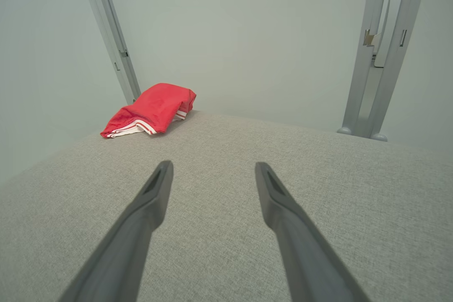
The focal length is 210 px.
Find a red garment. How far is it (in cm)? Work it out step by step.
Location: (162, 106)
Opposite edges: (117, 136), (188, 89)
Size in pixels = sqrt((188 - 117)**2 + (136 - 89)**2) = 85 px
Real size ~ 21.1 cm
Distance from the camera = focal length * real size / size in pixels = 210 * 21.1 / 85 = 52.1 cm
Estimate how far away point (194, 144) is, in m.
0.390
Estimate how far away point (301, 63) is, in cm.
60.2
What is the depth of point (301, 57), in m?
0.593
